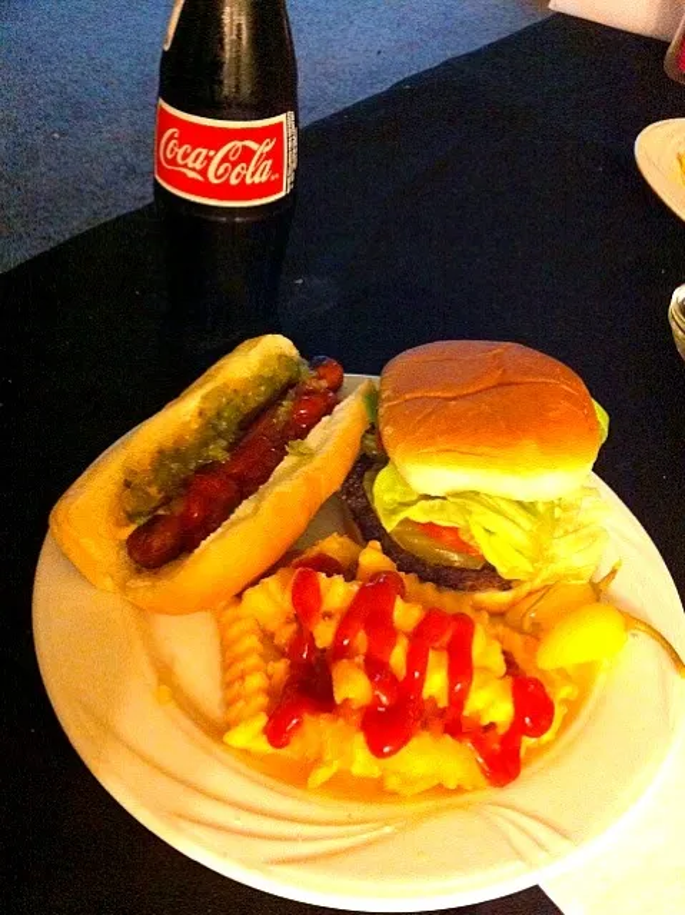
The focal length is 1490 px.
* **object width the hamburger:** 10.4cm
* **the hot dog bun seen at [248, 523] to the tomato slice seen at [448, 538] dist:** 8.6cm
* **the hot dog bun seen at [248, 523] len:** 13.4cm
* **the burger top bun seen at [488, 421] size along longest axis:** 8.8cm
